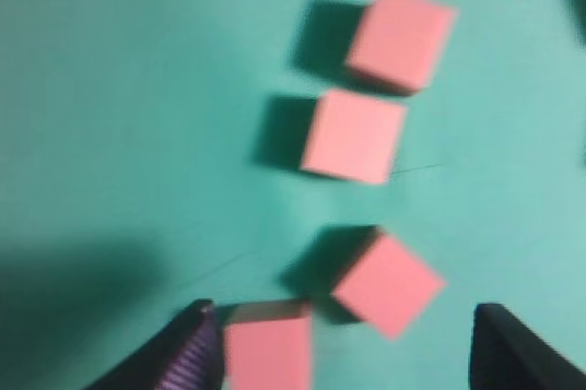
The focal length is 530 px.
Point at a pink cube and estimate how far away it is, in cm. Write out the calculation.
Position in the image: (403, 30)
Endpoints: (359, 25), (438, 56)
Span in pixels = sqrt((438 - 359)**2 + (56 - 25)**2) = 85 px
Physical span ~ 3.0 cm
Depth = focal length * physical span / span in pixels = 530 * 3.0 / 85 = 18.7 cm
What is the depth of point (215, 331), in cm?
11.1
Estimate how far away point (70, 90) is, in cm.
21.6
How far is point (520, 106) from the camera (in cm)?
22.3
